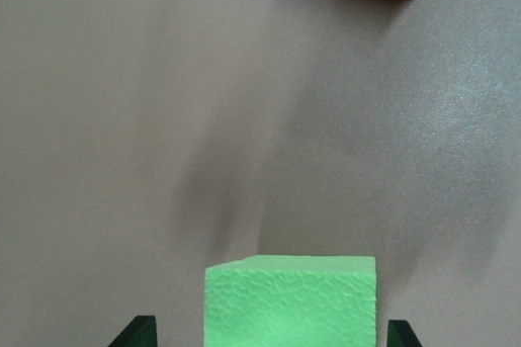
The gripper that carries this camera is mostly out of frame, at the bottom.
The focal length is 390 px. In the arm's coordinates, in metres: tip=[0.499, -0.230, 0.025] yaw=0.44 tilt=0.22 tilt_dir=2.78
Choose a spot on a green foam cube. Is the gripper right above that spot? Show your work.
Green foam cube: pixel (291, 339)
Spot straight below the gripper: (272, 339)
Gap right in the image ~ 0.013 m
Gap up in the image ~ 0.009 m
Image right, in the arm's axes = (cos(yaw), sin(yaw)) = (cos(0.44), sin(0.44)) = (0.905, 0.426)
Image up, in the arm's axes = (-sin(yaw), cos(yaw)) = (-0.426, 0.905)
Move = gap right * image right + gap up * image up = 0.013 * (0.905, 0.426) + 0.009 * (-0.426, 0.905) = (0.008, 0.014) m
New position = tip + move = (0.499, -0.230) + (0.008, 0.014) = (0.507, -0.216) m
Distance to move = sqrt(0.008**2 + 0.014**2) = 0.016 m
Lined up (within 0.02 m)? 0.016 < 0.02, so yes
